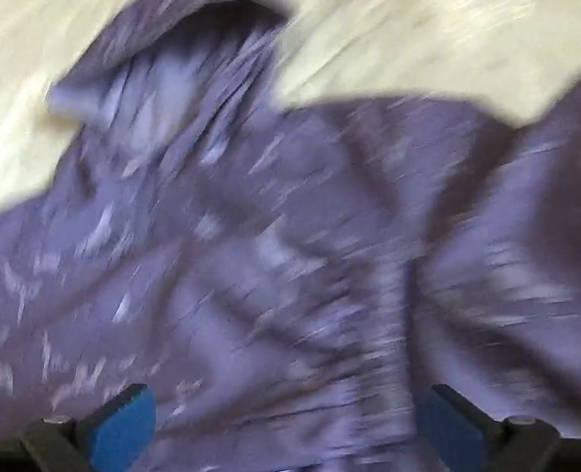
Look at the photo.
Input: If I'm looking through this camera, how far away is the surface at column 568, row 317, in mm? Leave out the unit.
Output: 186
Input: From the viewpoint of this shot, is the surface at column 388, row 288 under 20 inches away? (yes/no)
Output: Yes.
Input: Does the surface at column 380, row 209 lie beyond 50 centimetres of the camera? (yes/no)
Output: No.
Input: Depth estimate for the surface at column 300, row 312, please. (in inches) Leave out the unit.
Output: 10.4
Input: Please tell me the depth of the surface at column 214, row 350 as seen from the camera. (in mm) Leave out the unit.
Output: 266
